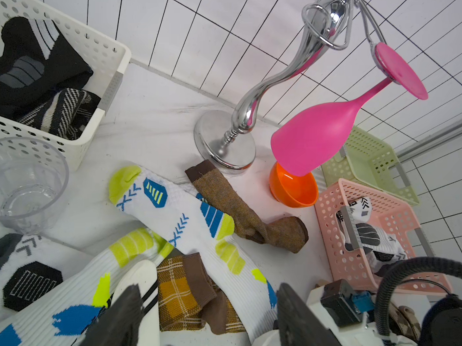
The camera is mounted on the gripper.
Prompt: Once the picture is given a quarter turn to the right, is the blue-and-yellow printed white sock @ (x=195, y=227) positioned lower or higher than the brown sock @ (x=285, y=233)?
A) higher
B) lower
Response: A

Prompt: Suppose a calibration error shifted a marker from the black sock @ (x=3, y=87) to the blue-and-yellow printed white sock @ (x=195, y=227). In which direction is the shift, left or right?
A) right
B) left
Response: A

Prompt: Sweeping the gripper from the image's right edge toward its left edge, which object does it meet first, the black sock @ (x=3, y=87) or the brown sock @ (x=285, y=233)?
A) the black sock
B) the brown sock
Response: B

